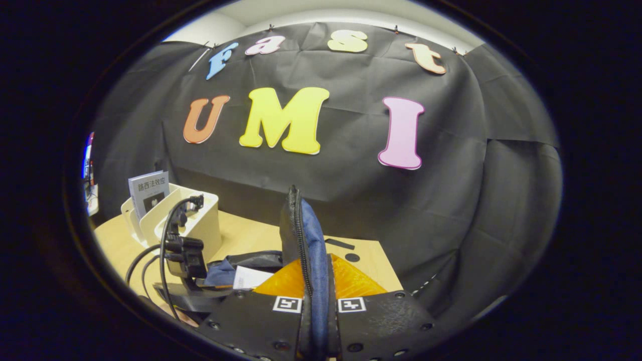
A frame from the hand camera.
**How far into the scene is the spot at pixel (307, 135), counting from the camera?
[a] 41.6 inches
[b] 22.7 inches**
[b] 22.7 inches

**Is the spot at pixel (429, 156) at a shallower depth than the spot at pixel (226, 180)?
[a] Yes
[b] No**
[a] Yes

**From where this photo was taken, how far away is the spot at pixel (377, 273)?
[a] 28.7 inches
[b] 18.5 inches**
[b] 18.5 inches

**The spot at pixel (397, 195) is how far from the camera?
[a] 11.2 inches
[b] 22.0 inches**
[b] 22.0 inches

